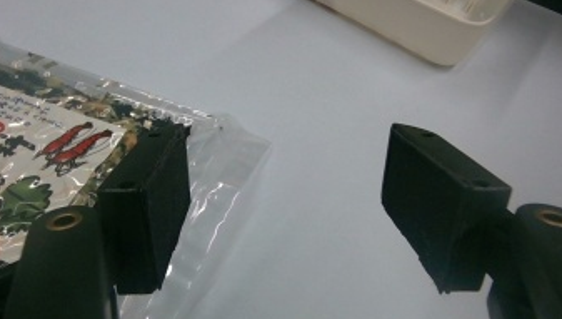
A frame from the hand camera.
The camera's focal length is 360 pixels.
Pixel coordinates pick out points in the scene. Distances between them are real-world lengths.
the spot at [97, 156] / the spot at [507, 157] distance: 293 mm.
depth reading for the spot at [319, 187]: 239 mm.
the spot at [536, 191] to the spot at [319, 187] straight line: 162 mm.
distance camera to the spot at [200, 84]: 283 mm.
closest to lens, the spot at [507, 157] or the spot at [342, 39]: The spot at [507, 157].
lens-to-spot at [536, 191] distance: 268 mm.
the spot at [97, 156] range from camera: 210 mm.
